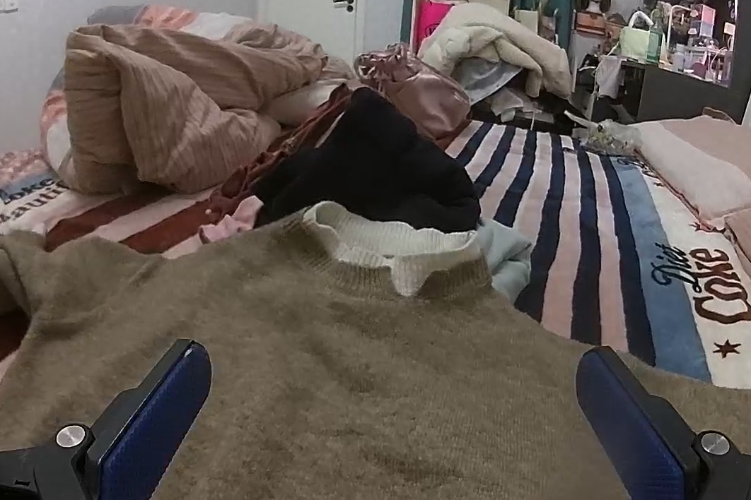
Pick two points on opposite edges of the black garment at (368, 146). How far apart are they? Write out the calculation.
Real size: about 12.8 cm
Edges: (366, 218), (371, 90)
Apparent size = sqrt((371 - 366)^2 + (218 - 90)^2) = 128 px
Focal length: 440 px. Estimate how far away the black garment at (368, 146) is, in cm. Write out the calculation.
Depth = focal length * real size / apparent size = 440 * 12.8 / 128 = 44.0 cm
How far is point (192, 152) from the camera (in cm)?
60.8
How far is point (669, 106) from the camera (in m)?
1.217
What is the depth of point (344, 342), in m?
0.334
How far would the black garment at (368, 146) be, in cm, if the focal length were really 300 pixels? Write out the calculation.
Depth = focal length * real size / apparent size = 300 * 12.8 / 128 = 30.0 cm
